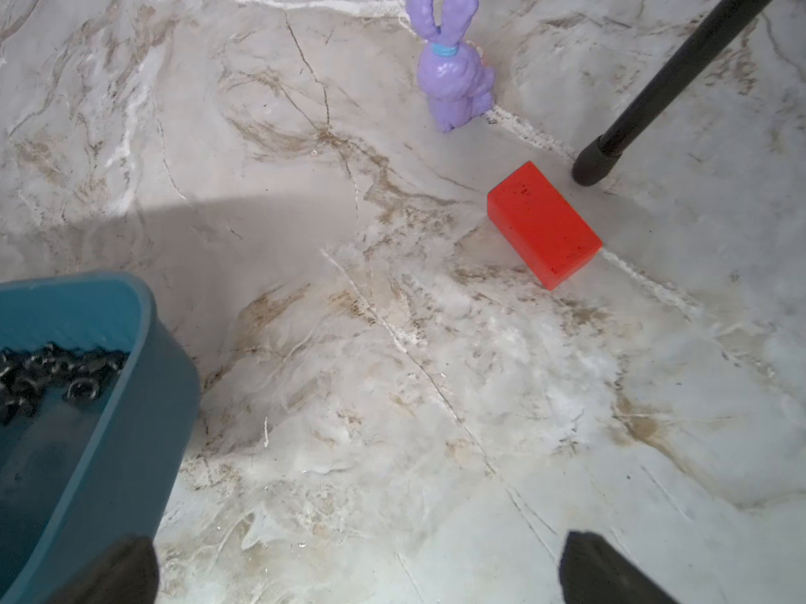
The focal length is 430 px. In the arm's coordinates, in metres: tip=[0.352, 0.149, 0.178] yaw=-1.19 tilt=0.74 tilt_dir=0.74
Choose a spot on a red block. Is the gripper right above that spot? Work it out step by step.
Red block: at (543, 227)
Going straight down, the gripper lands at: (448, 470)
Error right in the image: about 0.057 m
Error up in the image: about 0.117 m
Image right, in the arm's axes = (cos(yaw), sin(yaw)) = (cos(-1.19), sin(-1.19)) = (0.372, -0.928)
Image up, in the arm's axes = (-sin(yaw), cos(yaw)) = (0.928, 0.372)
Move = error right * image right + error up * image up = 0.057 * (0.372, -0.928) + 0.117 * (0.928, 0.372) = (0.130, -0.009) m
New position = tip + move = (0.352, 0.149) + (0.130, -0.009) = (0.482, 0.140) m
Distance to move = sqrt(0.130^2 + (-0.009)^2) = 0.130 m
Lined up (within 0.02 m)? 0.130 >= 0.02, so no
